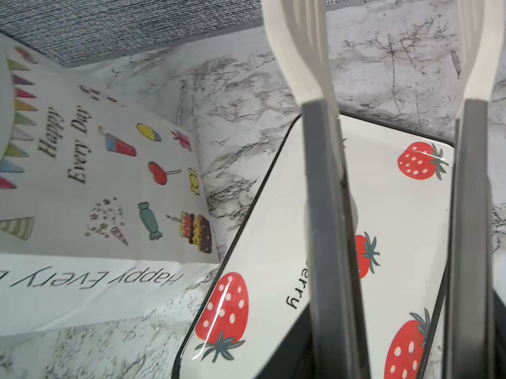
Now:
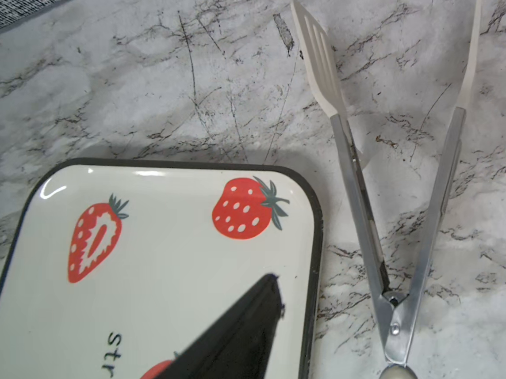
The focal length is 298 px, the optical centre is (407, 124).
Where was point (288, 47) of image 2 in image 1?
[458, 73]
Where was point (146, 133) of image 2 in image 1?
[359, 102]
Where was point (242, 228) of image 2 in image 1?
[415, 172]
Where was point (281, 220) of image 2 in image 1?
[441, 174]
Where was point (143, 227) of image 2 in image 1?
[354, 156]
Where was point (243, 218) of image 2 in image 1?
[417, 167]
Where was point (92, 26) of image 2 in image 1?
[331, 31]
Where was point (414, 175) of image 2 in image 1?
out of view
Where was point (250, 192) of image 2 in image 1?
[424, 152]
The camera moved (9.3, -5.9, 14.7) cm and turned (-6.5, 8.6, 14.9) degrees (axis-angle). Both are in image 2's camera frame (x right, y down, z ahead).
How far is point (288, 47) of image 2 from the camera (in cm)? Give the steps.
Match in image 1: (458, 73)
Lens distortion: small, but non-square pixels can throw off triangulation
Depth by eye ~ 27.3 cm
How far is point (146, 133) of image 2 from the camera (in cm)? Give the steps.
Match in image 1: (359, 102)
Lens distortion: small
With the camera's turn undone = (359, 102) rotated by (6.5, -8.6, -14.9) degrees = (302, 86)
Shift in x = 302 - 146 = 156 px
Pixels from centre = 302 - 407 = -105 px
Depth = (focal length * move right - pixels from centre * move ahead) / shift = (298 * 9.3 - (-105) * 14.7) / 156 = (2771.4 - (-1543.5)) / 156 = 4314.9 / 156 = 27.7 cm
